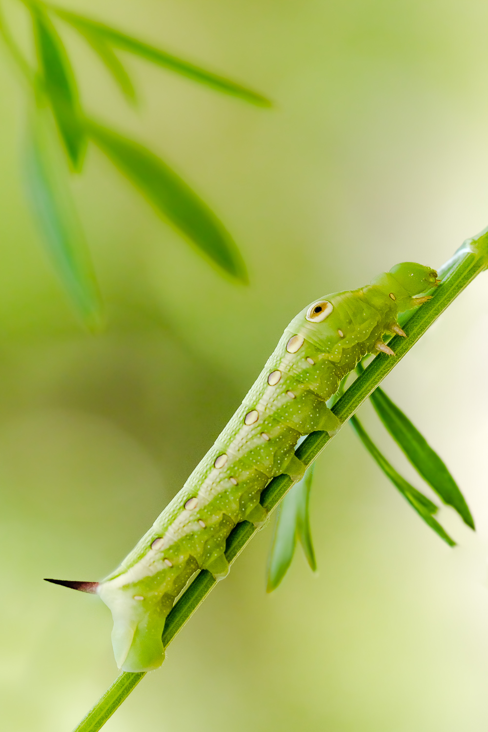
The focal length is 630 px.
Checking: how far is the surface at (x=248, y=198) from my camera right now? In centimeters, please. around 11.7cm
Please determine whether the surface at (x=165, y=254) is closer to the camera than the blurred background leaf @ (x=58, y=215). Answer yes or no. no
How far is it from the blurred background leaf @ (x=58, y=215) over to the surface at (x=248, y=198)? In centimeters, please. around 4.2cm
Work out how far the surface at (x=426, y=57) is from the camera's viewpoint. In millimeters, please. around 106mm
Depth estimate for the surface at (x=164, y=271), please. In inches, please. around 4.7in
